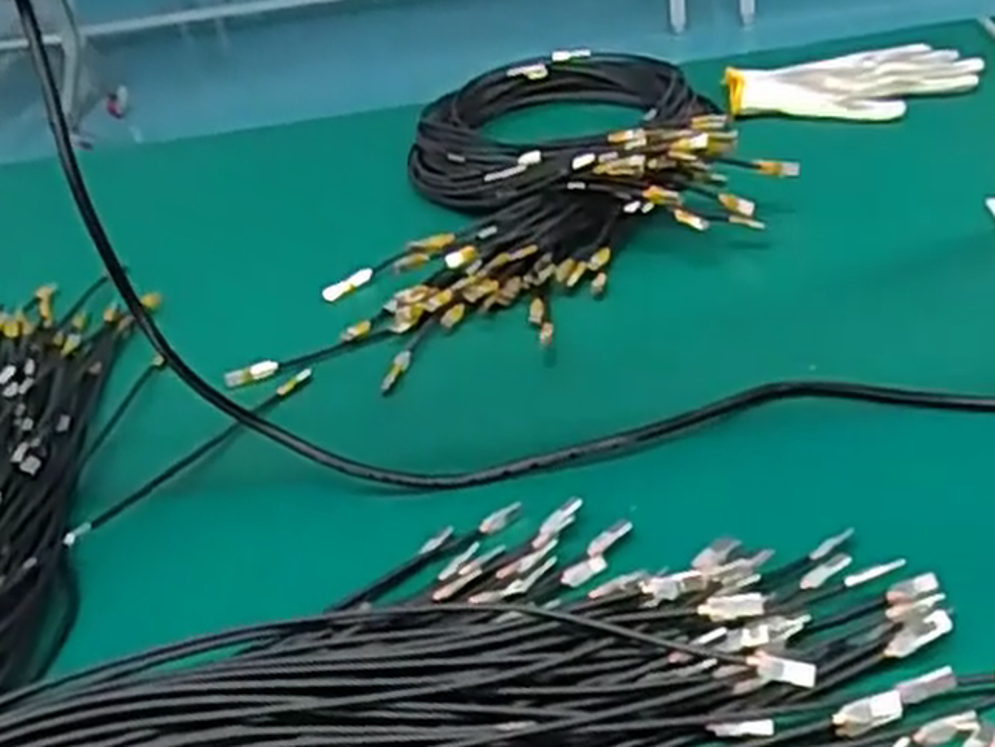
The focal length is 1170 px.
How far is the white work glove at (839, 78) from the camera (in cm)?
95.1
